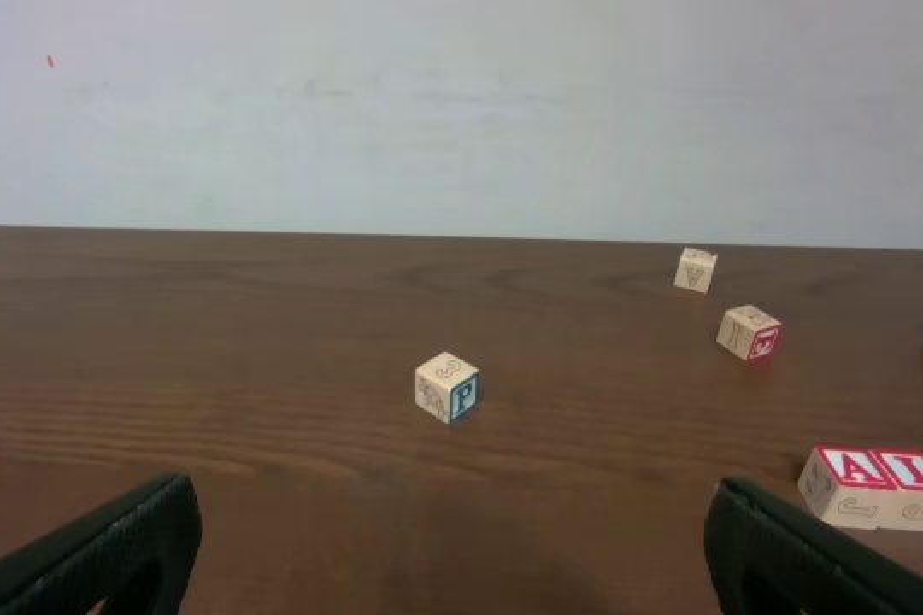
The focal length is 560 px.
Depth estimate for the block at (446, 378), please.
354 mm.
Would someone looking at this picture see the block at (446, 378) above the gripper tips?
Yes.
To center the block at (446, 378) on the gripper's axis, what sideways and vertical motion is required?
Left 1 mm, down 123 mm.
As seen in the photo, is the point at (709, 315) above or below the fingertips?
Above.
